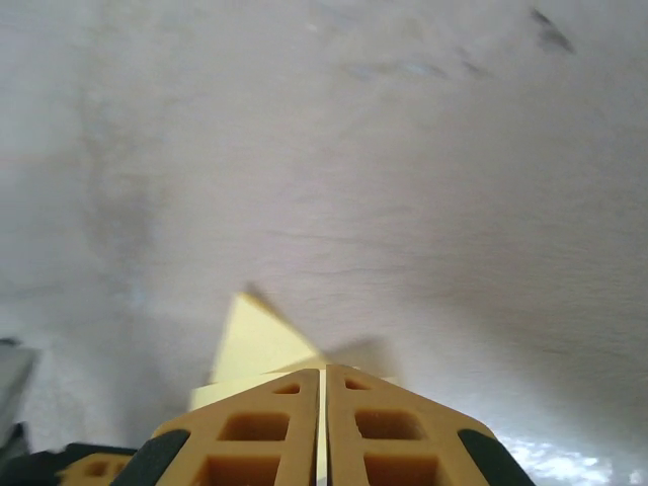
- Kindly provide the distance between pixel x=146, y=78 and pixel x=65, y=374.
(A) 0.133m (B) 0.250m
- B
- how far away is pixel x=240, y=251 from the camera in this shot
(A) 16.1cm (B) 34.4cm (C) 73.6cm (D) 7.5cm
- A
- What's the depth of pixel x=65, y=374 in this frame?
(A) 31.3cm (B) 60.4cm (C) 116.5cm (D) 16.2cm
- A
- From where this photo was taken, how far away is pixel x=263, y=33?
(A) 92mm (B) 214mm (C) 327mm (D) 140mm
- D
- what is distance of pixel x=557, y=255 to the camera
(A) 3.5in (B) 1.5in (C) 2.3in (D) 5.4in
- A
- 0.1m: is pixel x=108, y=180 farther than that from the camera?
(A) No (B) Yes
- B
